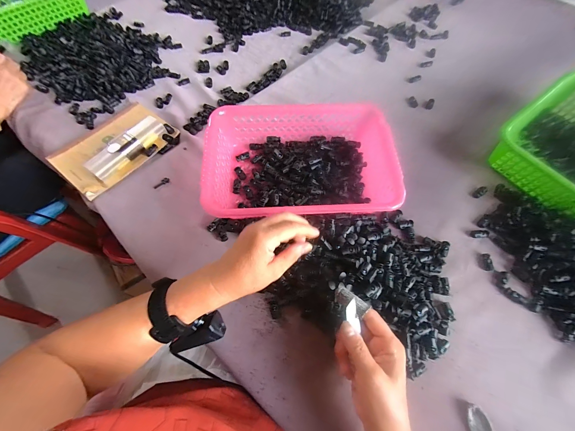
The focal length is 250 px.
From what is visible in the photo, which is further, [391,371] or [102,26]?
[102,26]

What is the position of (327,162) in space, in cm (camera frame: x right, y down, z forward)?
(7.5, -10.1, 46.9)

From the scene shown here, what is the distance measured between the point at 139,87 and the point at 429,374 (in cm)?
79.5

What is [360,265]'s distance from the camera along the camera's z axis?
0.364 m

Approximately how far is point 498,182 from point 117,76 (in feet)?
2.792

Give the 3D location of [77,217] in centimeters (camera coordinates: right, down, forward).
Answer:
(-56.6, 0.4, 67.2)

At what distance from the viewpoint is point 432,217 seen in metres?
0.452

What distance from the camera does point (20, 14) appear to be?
61.8 centimetres

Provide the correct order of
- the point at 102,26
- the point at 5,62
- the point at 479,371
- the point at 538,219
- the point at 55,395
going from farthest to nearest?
the point at 102,26 > the point at 5,62 > the point at 538,219 > the point at 479,371 > the point at 55,395

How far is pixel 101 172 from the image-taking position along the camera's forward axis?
449mm

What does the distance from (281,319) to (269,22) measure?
803 mm

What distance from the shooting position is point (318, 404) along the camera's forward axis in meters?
0.328

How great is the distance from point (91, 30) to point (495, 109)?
3.338ft

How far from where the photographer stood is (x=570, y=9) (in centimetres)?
80.1

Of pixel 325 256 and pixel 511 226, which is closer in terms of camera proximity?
pixel 325 256

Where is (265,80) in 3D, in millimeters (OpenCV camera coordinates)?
(-54, -332, 613)

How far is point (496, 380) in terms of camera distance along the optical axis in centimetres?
34.3

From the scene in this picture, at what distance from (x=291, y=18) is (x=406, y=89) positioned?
0.410 m

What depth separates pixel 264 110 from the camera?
17.78 inches

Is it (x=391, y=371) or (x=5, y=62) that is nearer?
(x=391, y=371)

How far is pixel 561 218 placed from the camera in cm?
42.7

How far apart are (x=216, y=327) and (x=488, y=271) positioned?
43.9cm

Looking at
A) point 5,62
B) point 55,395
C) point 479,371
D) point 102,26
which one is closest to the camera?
point 55,395
